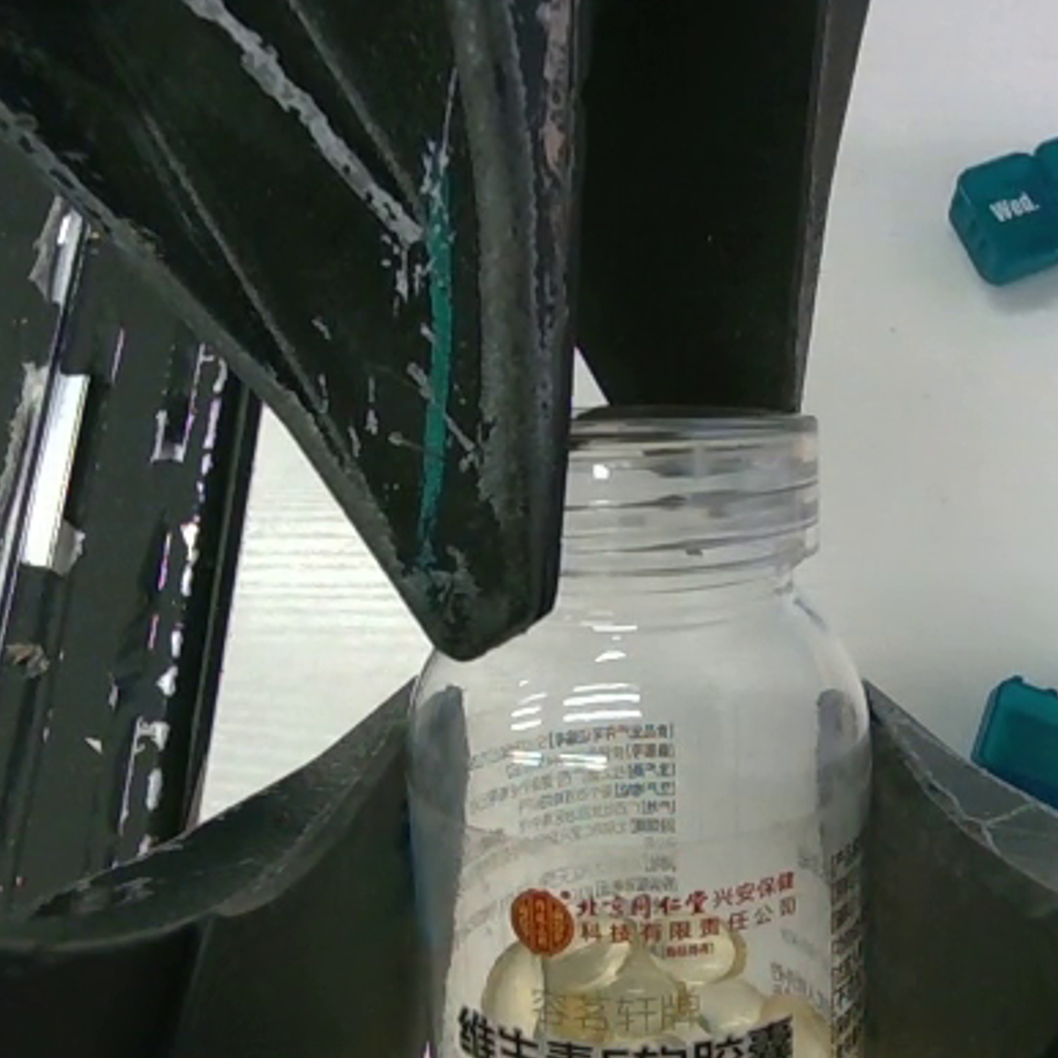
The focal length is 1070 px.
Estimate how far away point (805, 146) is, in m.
0.113
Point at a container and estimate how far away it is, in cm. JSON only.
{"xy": [641, 777], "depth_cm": 9.6}
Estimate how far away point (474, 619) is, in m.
0.093
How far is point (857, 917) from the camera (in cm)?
11.3
